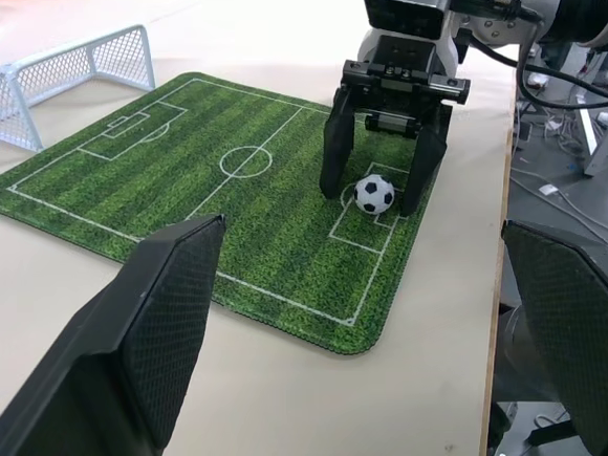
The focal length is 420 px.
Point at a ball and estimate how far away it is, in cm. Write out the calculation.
Position in the image: (373, 193)
Edge pixels: (374, 174), (374, 214)
Size in the image = 214 - 174 = 40 px
Actual size ≈ 2.2 cm
Depth = focal length * actual size / size in the image = 420 * 2.2 / 40 = 23.1 cm
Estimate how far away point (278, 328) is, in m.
0.175
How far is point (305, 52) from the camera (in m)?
0.428
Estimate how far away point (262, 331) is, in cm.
17.4
